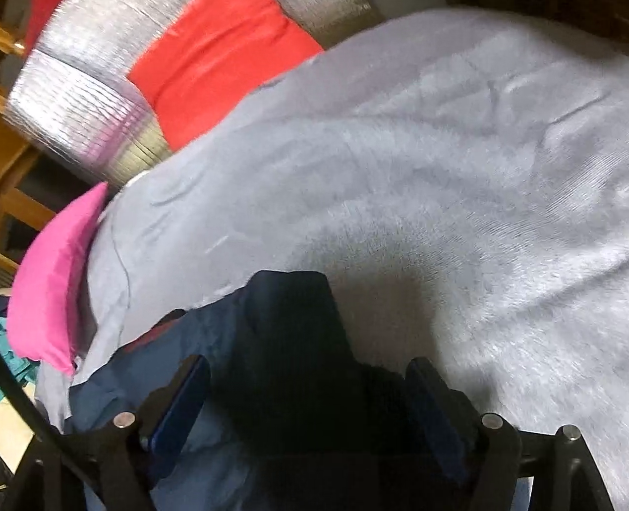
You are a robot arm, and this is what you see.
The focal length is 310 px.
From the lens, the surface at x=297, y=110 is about 13.5 inches away.
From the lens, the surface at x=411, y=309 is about 6.0 inches away.
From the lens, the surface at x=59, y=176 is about 28.4 inches away.
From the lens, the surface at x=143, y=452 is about 2.4 inches away.
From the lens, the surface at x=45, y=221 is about 25.6 inches away.
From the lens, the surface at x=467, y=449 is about 2.4 inches away.
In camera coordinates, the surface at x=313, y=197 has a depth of 9.4 inches.
